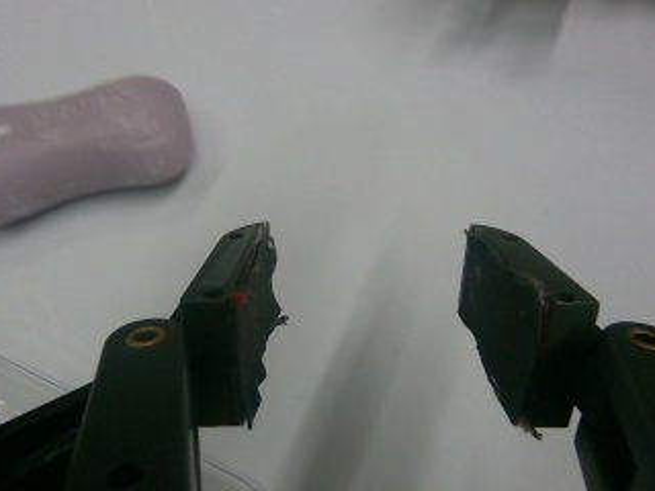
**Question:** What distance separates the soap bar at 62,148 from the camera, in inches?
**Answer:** 6.4 inches.

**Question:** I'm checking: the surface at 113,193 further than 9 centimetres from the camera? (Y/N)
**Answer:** Y.

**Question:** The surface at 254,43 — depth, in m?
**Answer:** 0.232 metres.

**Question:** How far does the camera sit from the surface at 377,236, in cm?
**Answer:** 17.8 centimetres.

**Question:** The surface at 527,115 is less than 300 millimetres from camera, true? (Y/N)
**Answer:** Y.

